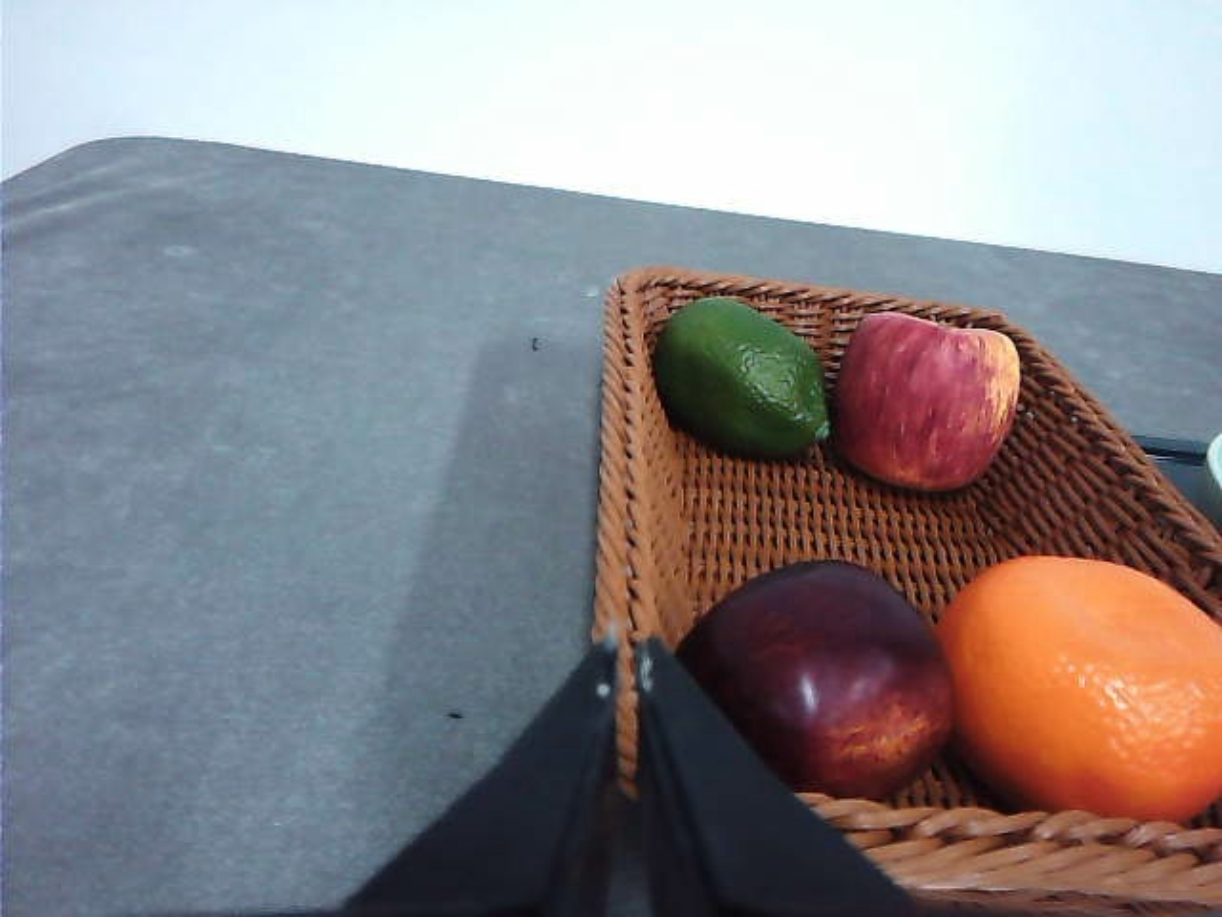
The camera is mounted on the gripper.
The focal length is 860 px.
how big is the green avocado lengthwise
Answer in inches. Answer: I'd put the green avocado at 3.2 inches.
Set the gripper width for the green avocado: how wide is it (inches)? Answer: Somewhere near 2.3 inches.
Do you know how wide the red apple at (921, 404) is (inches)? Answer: Probably around 2.7 inches.
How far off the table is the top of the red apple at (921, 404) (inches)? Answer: Its top is 3.2 inches up.
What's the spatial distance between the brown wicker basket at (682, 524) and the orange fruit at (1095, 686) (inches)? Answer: 6.1 inches or so.
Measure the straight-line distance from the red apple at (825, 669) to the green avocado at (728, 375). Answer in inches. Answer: Looks like 6.8 inches.
